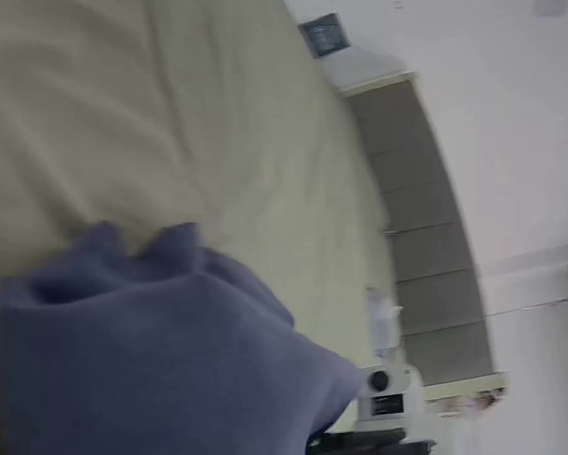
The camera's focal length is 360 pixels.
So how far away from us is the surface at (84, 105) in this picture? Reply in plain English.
The camera sees the surface at (84, 105) at a depth of 0.123 metres.

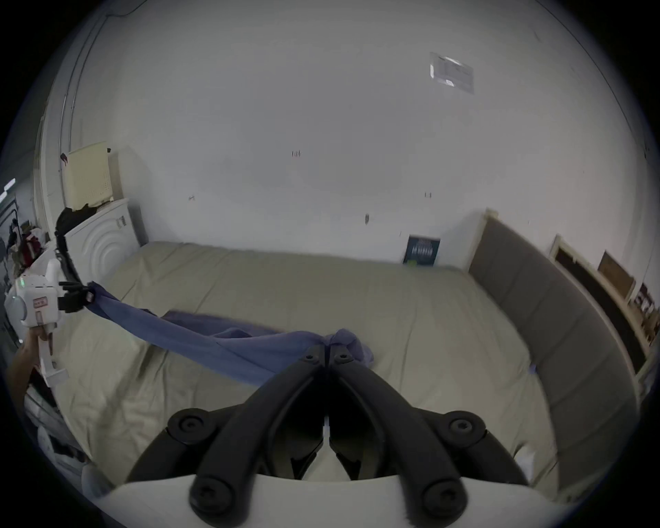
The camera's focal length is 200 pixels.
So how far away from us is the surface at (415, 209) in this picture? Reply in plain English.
The camera sees the surface at (415, 209) at a depth of 0.838 metres.

